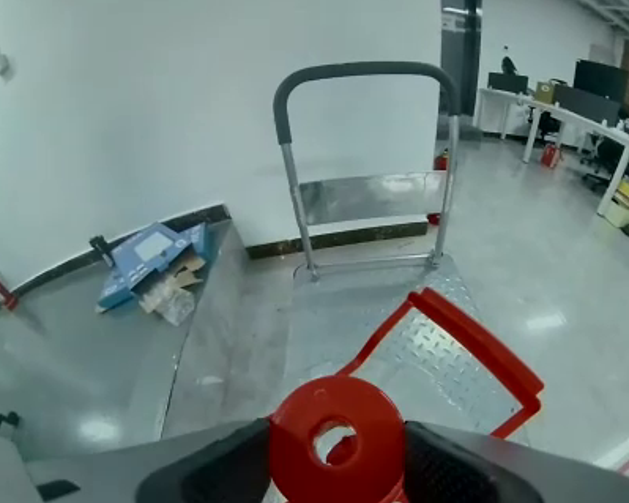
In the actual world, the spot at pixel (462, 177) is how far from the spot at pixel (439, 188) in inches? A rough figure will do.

59

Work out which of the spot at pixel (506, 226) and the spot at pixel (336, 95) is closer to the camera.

spot at pixel (336, 95)

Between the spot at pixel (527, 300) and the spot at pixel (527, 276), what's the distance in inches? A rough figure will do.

7

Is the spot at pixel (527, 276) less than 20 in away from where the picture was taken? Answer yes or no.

No.

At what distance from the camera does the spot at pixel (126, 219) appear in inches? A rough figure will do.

45

